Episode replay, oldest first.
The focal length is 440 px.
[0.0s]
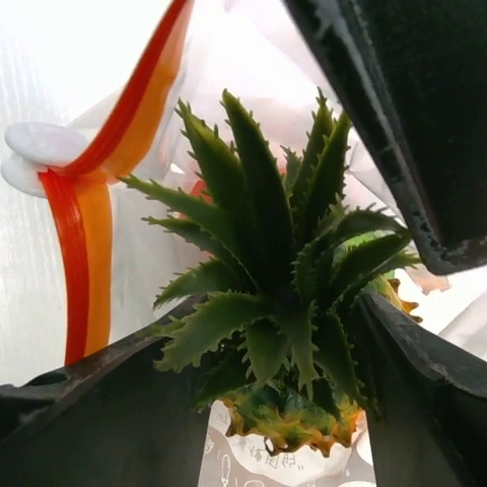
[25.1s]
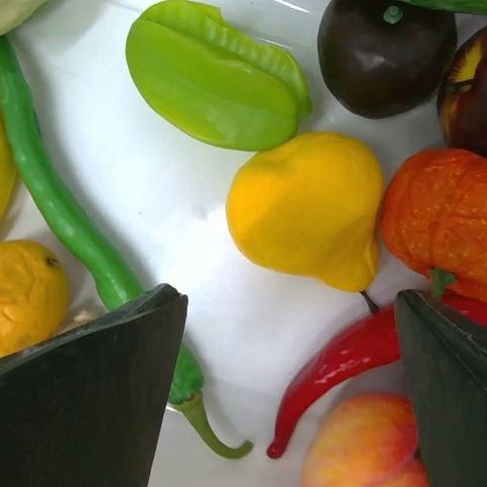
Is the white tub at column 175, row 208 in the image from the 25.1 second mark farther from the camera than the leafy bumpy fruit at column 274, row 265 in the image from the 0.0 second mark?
Yes
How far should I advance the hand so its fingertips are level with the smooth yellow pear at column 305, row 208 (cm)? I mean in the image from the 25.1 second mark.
Roughly 4.9 cm
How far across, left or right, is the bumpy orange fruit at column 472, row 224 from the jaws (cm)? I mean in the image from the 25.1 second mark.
Right 7.4 cm
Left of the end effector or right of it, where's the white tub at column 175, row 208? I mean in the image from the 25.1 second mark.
Left
